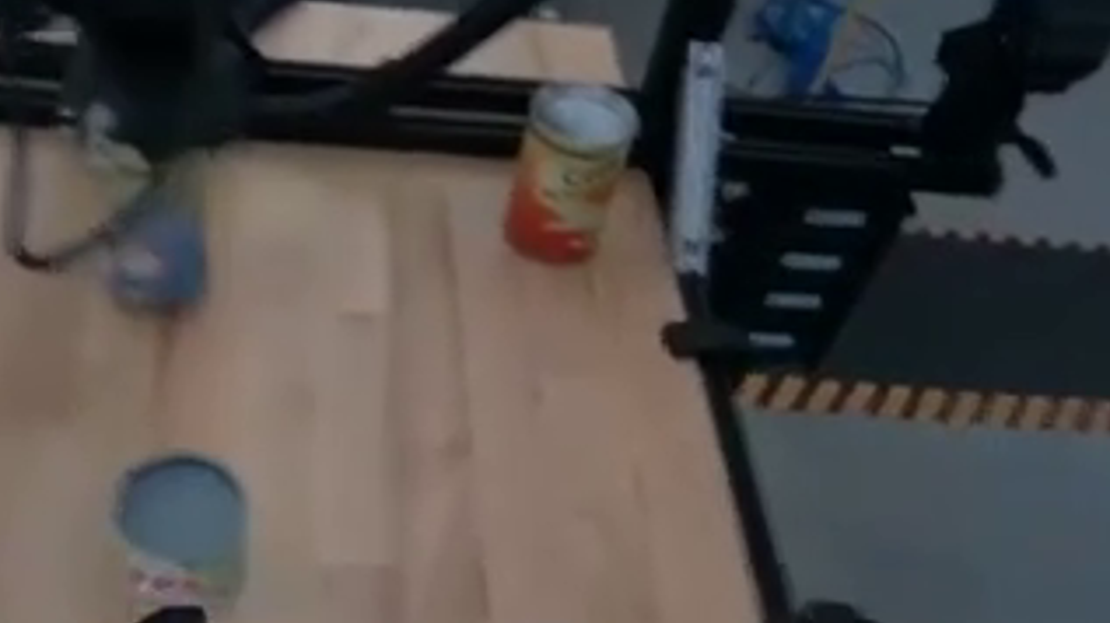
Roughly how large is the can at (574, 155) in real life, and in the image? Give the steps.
Actual size ~ 11.3 cm
Endpoints: (549, 260), (592, 86)
Apparent size = sqrt((592 - 549)**2 + (260 - 86)**2) = 179 px
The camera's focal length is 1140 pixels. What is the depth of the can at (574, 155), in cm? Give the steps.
Depth = focal length * actual size / apparent size = 1140 * 11.3 / 179 = 72.0 cm
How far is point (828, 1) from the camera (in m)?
2.652
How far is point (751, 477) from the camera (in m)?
0.679
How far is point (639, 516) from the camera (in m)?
0.651
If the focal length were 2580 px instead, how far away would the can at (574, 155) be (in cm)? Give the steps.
Depth = focal length * actual size / apparent size = 2580 * 11.3 / 179 = 162.9 cm
